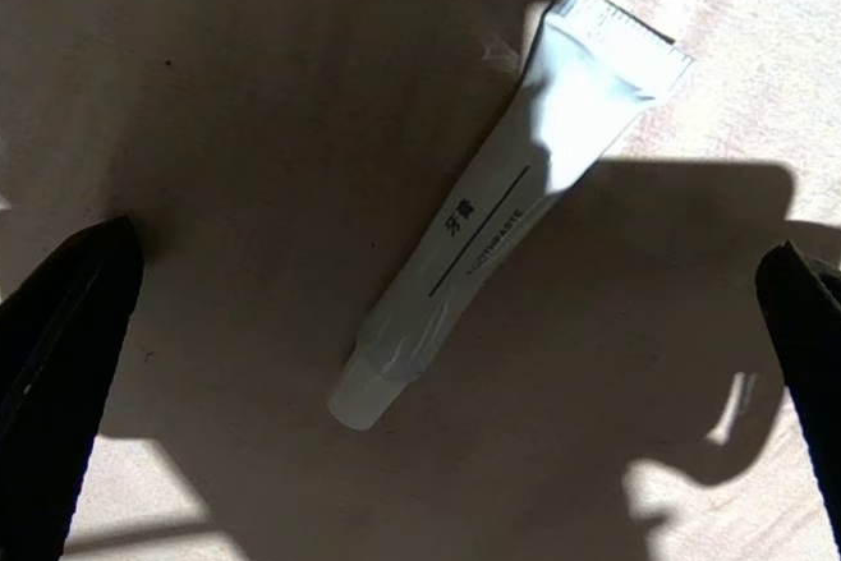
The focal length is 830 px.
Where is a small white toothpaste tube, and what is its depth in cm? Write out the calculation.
Position in the image: (501, 216)
Opposite edges: (358, 332), (637, 18)
Size in pixels = √((637 - 358)² + (332 - 18)²) = 420 px
True size ≈ 5.9 cm
Depth = focal length × true size / size in pixels = 830 × 5.9 / 420 = 11.7 cm
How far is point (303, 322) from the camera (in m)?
0.13
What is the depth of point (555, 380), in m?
0.14
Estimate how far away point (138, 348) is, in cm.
13.2
